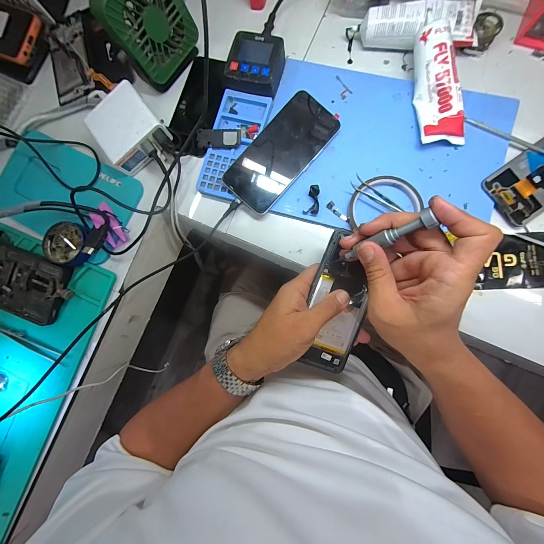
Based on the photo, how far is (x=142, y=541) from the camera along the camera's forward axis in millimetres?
171

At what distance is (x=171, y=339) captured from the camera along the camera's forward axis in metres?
1.11

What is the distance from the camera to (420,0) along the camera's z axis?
1.032 ft

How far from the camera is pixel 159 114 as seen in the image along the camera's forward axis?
37.8 centimetres

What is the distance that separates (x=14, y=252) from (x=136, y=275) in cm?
16.3

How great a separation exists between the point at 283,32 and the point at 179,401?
534mm

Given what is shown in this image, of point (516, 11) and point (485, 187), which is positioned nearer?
point (485, 187)

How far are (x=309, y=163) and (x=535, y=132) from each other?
29.1cm

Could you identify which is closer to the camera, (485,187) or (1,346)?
(485,187)

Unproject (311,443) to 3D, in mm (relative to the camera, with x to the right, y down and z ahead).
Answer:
(39, 169, 244)

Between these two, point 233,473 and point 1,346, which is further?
point 1,346

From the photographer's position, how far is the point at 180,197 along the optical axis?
1.185 feet

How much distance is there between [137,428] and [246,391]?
0.15 meters

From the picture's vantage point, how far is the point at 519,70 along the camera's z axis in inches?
13.18

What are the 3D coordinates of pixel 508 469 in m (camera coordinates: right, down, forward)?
(0.219, 0.183, 0.230)

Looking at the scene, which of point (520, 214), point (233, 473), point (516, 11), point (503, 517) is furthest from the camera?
point (516, 11)

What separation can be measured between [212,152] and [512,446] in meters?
0.46

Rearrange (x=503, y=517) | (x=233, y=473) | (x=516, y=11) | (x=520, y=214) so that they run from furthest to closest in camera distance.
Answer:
(x=516, y=11), (x=520, y=214), (x=503, y=517), (x=233, y=473)

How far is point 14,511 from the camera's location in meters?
0.34

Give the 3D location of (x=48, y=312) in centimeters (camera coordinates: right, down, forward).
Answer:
(-30.7, 5.5, 34.0)

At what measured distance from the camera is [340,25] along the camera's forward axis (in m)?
0.37

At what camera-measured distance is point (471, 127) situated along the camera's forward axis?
32.2cm

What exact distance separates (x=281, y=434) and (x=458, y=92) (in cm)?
44.7
